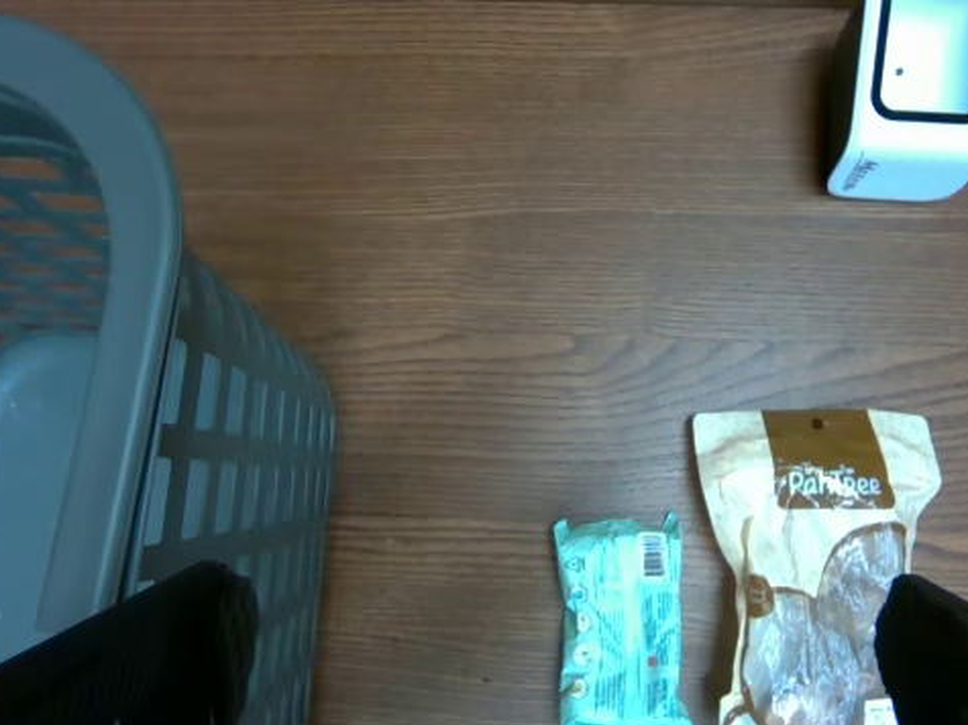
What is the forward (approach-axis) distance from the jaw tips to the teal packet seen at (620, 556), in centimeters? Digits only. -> 23.5
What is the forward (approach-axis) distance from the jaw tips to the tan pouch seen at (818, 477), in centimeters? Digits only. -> 25.3
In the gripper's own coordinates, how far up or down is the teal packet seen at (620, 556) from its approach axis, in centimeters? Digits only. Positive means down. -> +20.2
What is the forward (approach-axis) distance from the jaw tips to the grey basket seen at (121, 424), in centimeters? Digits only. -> 4.2
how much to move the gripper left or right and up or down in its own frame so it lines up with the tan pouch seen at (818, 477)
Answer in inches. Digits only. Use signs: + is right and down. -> (+6.0, +6.2)
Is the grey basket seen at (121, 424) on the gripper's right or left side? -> left
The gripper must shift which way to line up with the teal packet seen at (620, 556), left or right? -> right
